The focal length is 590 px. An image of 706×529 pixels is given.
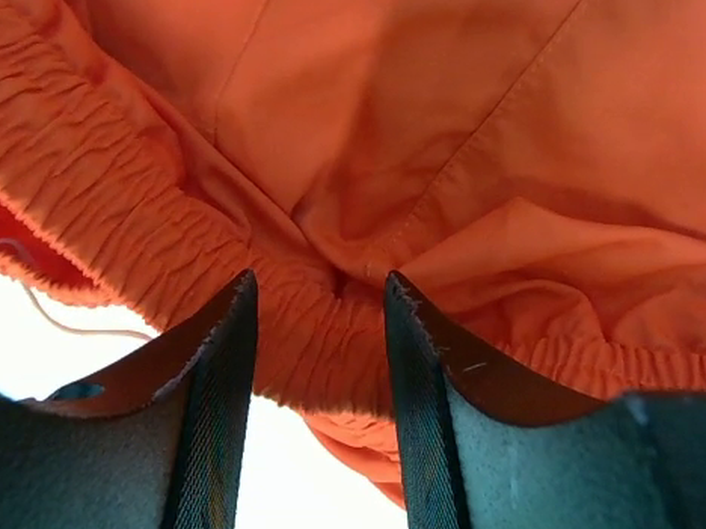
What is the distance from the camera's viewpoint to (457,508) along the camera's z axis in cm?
7.7

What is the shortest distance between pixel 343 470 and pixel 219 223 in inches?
5.57

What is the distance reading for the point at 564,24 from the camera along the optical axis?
0.513 feet

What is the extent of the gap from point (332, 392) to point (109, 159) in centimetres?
9.2

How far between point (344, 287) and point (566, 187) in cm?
7.3

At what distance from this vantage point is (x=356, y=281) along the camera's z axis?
0.186m

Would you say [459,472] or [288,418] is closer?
[459,472]

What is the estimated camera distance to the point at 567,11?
155 millimetres

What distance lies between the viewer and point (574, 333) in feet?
0.565

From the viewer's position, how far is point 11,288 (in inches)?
10.44

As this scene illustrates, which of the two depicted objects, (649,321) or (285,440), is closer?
(649,321)

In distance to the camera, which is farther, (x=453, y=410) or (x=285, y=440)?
(x=285, y=440)

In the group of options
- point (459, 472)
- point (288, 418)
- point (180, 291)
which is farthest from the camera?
point (288, 418)

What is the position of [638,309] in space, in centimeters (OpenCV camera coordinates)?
(8.2, 1.3, 17.1)

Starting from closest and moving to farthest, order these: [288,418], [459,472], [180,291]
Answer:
[459,472] < [180,291] < [288,418]

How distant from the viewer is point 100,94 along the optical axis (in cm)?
16.7

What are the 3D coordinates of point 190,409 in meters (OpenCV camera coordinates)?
(-0.022, 0.020, 0.080)

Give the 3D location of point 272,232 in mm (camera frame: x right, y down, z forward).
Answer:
(-26, -11, 186)

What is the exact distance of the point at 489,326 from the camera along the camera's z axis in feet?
0.588

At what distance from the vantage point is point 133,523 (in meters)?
0.062

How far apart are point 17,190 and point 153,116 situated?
0.048m

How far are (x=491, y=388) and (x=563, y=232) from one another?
103mm

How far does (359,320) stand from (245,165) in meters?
0.061
